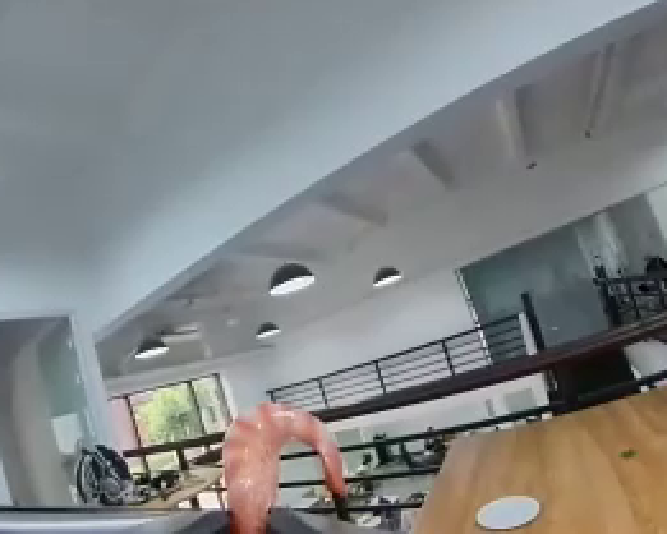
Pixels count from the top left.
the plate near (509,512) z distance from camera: 0.812 m
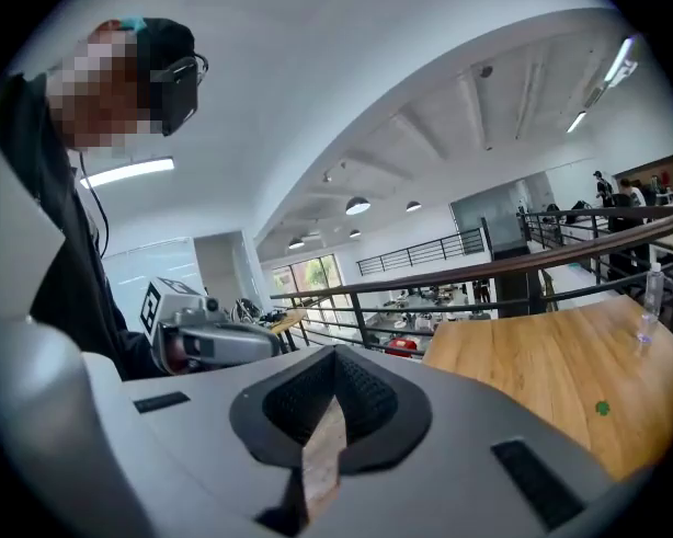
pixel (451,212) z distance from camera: 4.679 m
